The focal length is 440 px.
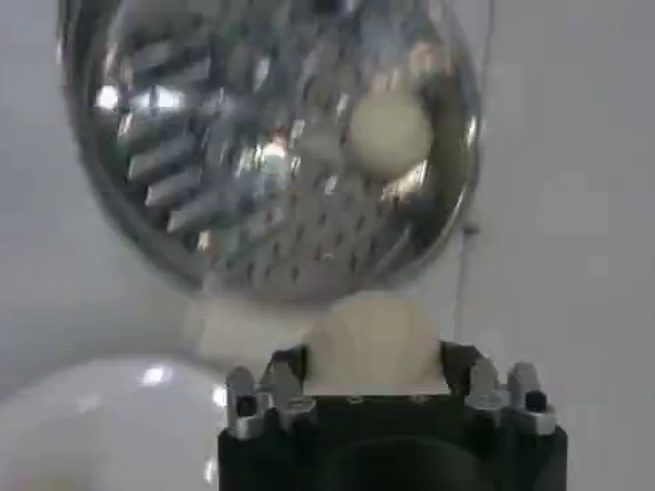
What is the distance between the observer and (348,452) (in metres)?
0.112

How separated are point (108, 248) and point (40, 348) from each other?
0.103m

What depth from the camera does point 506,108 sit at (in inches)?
23.15

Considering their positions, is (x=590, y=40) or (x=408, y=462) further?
(x=590, y=40)

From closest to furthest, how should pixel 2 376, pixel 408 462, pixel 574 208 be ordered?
pixel 408 462 < pixel 2 376 < pixel 574 208

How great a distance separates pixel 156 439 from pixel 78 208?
0.752 ft

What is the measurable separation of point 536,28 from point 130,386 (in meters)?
0.643

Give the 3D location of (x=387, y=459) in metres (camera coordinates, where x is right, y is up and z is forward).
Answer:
(0.015, -0.054, 0.108)

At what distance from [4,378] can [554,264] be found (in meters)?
0.544

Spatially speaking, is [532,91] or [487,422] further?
[532,91]

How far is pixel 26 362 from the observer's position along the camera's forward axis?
1.277ft

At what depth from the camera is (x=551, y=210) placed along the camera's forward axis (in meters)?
0.494

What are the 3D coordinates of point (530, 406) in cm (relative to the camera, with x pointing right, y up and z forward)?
(6.1, -4.8, 12.6)

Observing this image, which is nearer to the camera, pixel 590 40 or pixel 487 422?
pixel 487 422

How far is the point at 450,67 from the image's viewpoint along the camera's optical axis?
0.354 m

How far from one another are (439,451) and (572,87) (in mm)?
526

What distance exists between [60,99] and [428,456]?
0.464 m

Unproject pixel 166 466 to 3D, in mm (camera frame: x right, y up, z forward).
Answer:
(-153, -210, 417)

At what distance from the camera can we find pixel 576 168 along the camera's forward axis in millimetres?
486

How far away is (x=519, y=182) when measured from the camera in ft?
1.756

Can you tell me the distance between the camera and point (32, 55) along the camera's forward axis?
422 millimetres

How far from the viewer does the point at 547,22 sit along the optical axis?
0.547 metres

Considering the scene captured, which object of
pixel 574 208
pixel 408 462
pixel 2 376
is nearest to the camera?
pixel 408 462
